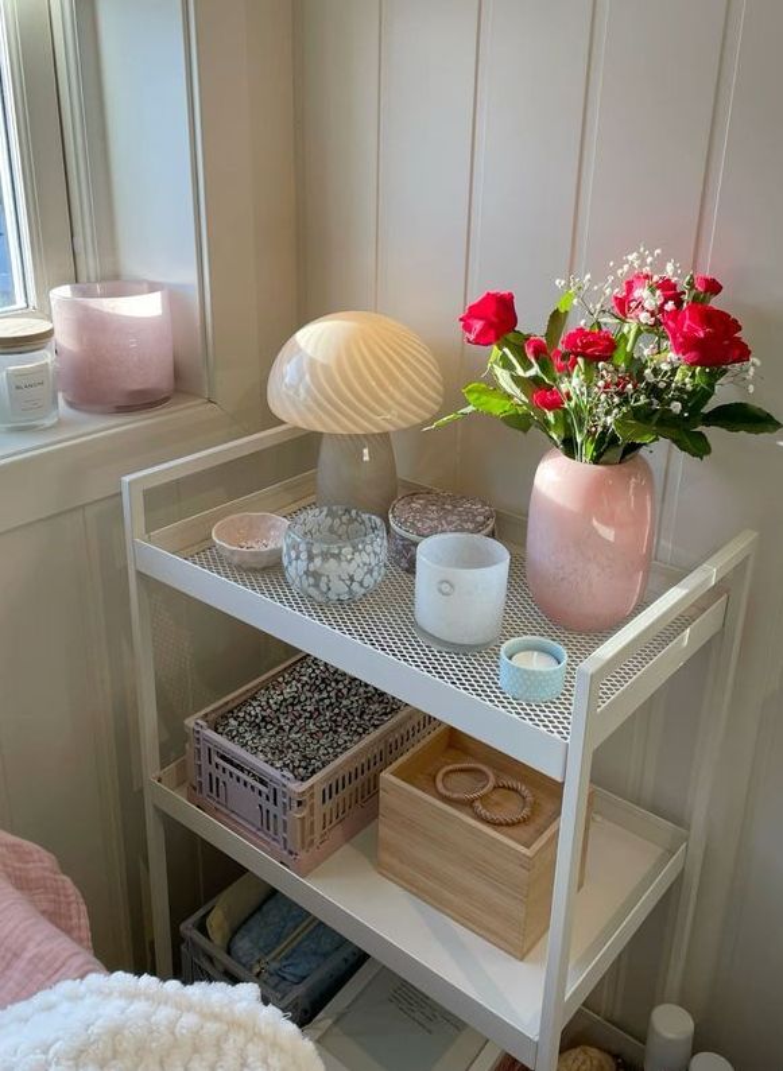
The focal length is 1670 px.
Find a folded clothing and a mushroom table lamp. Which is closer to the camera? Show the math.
Folded clothing: pixel (293, 949), depth ~ 199.2 cm
Mushroom table lamp: pixel (356, 399), depth ~ 176.0 cm
Comparison: 176.0 < 199.2
Closer to the camera: mushroom table lamp
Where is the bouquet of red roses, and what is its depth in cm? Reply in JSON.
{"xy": [616, 363], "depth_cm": 159.0}
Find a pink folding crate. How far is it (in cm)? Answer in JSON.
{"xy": [286, 795], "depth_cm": 179.6}
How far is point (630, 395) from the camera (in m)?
1.567
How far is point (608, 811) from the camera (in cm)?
191.8
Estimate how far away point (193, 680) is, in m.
2.099
